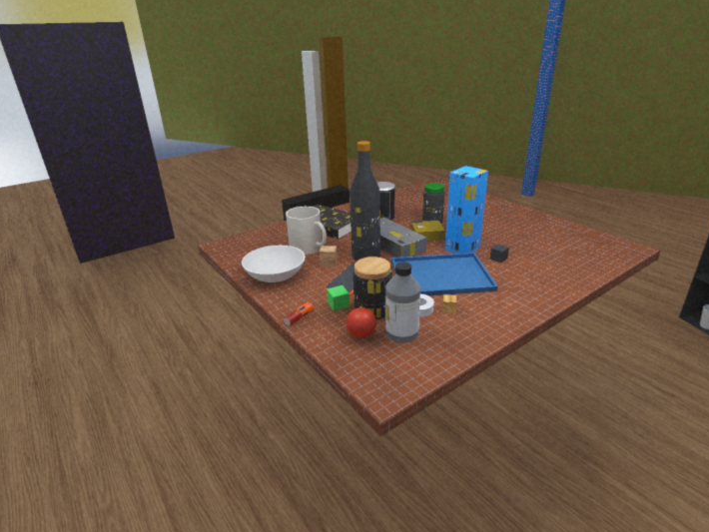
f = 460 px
The bowl at pixel (274,263) and pixel (421,304): which of them is farther from the lens? bowl at pixel (274,263)
Pixel (405,209) and pixel (248,259): which of them is farther from the lens? pixel (405,209)
Judge whether the block at pixel (328,257) lies more than 3000 mm away from the camera. Answer yes or no. no
